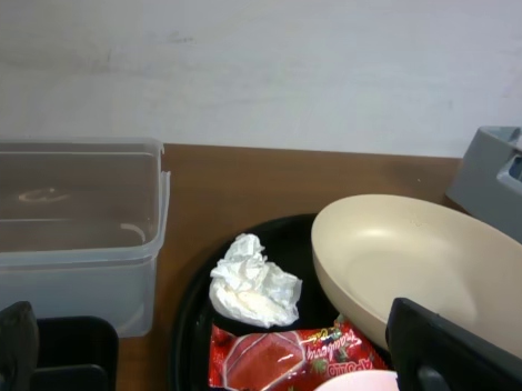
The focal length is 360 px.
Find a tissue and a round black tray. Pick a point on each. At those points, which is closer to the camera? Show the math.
Tissue: at (254, 291), depth ≈ 29.6 cm
Round black tray: at (282, 233), depth ≈ 40.9 cm
Depths: 29.6 < 40.9
Closer: tissue
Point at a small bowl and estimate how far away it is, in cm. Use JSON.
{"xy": [400, 247], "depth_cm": 39.4}
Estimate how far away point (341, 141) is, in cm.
63.7
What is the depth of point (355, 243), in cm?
39.1
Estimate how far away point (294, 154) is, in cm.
62.1
